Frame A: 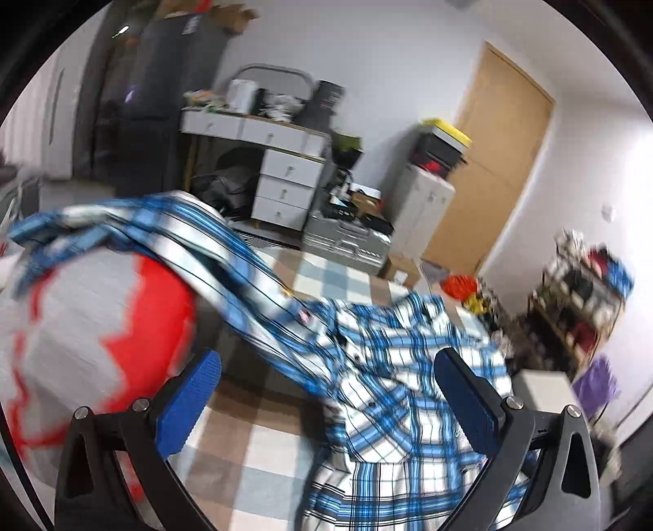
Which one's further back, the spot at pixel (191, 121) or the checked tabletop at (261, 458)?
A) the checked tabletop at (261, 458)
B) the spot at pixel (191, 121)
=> B)
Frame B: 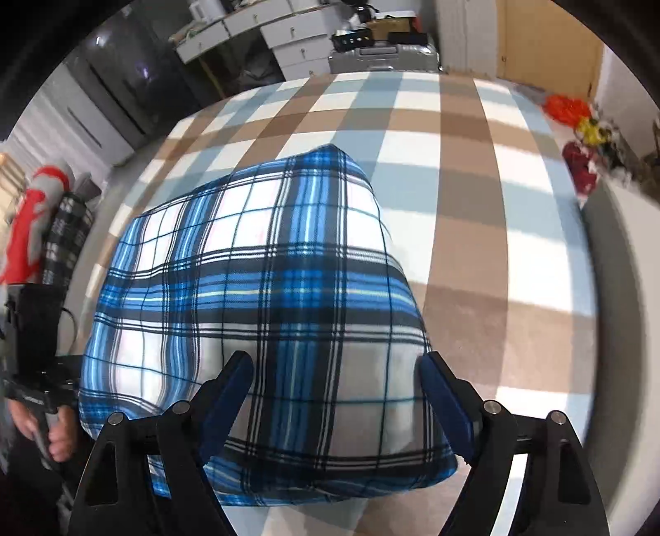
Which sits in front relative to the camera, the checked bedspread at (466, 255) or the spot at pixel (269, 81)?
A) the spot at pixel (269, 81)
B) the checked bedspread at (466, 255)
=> B)
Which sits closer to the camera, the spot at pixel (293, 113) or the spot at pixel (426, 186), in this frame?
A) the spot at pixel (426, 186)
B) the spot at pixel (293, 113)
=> A)
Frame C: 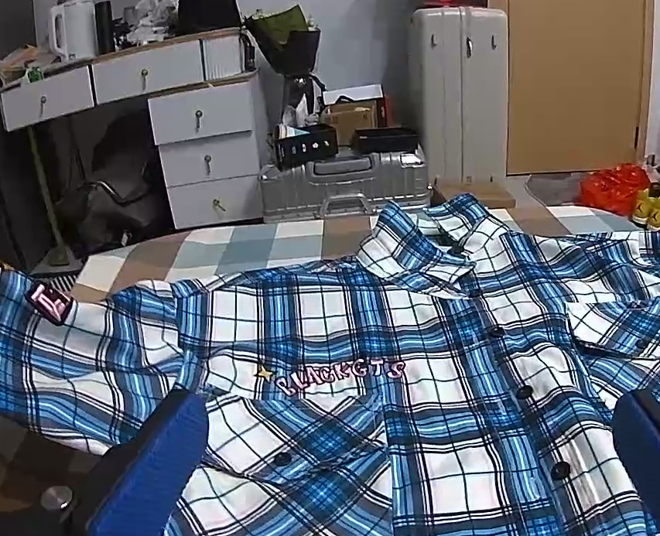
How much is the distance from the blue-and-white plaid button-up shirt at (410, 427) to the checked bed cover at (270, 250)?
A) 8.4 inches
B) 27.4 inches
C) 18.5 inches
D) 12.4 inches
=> D)
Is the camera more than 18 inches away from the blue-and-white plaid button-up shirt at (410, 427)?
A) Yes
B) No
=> B)
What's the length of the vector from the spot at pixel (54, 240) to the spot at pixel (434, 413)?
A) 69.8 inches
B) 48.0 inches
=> A)
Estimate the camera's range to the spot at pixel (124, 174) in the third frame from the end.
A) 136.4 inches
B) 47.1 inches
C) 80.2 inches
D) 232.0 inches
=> B)
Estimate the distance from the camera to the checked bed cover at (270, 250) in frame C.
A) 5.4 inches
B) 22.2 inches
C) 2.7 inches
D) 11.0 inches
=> B)
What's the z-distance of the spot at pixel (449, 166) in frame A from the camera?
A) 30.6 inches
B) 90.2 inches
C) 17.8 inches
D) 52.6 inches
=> D)
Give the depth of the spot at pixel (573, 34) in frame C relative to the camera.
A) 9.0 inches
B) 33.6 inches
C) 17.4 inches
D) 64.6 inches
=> D)
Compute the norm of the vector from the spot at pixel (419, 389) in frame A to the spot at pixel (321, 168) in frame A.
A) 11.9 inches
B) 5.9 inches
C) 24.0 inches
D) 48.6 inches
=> D)
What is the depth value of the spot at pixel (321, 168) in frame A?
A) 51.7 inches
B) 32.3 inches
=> A)
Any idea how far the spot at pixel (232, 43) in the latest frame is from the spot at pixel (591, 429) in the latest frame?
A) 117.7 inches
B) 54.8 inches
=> B)
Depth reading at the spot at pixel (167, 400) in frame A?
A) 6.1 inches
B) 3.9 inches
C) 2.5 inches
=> C)
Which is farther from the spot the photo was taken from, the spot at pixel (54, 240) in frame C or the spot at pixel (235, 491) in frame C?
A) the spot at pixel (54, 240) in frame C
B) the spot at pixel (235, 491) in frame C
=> A)
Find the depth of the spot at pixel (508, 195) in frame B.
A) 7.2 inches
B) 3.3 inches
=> A)
